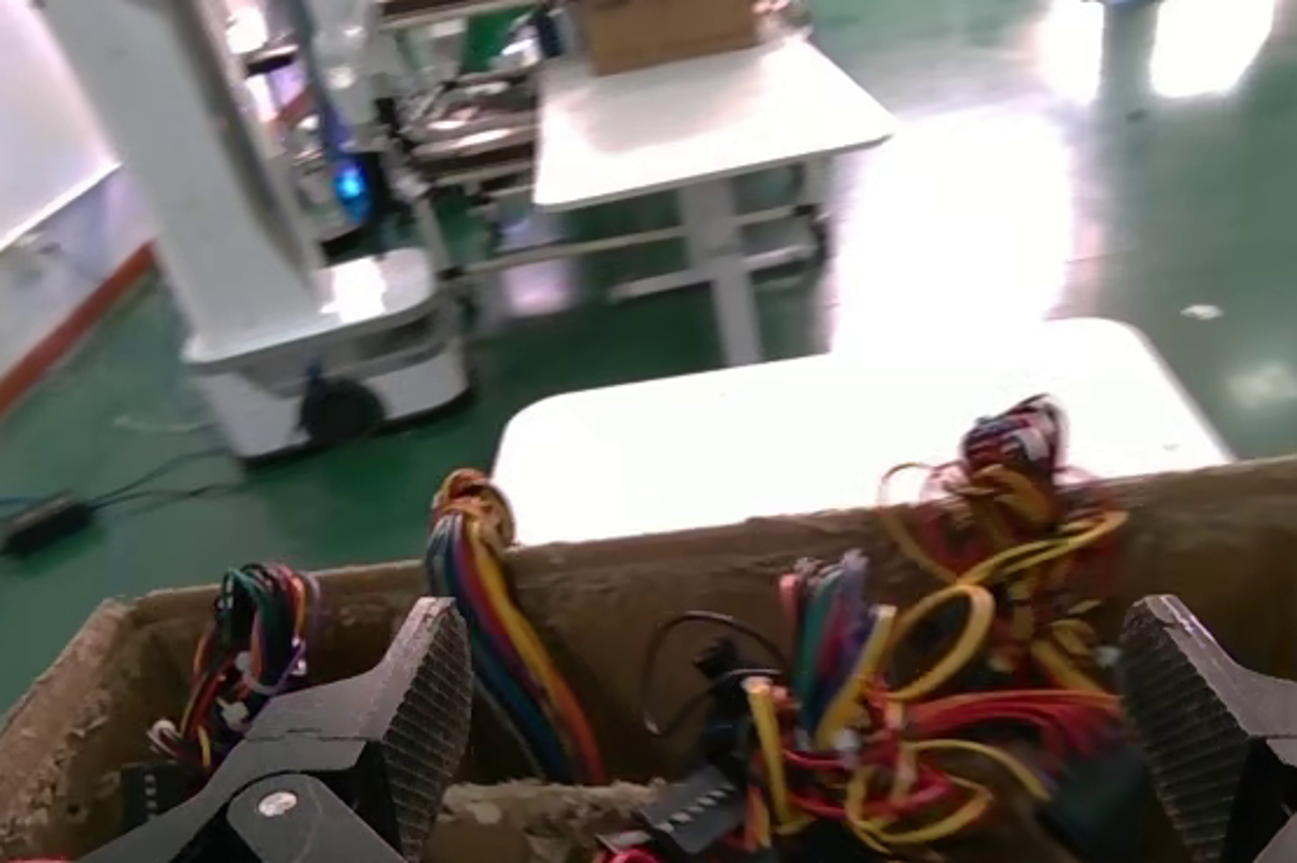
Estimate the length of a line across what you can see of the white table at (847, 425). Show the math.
True size ≈ 58.7 cm
Opposite edges: (496, 468), (1182, 386)
Size in the image = √((1182 - 496)² + (468 - 386)²) = 691 px
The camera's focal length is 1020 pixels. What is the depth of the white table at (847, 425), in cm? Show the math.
Distance from the camera = focal length × true size / size in the image = 1020 × 58.7 / 691 = 86.6 cm
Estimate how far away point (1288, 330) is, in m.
2.269
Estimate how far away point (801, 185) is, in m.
3.126
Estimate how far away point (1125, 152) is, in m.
3.159
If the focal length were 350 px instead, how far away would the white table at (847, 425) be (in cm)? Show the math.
Distance from the camera = focal length × true size / size in the image = 350 × 58.7 / 691 = 29.7 cm
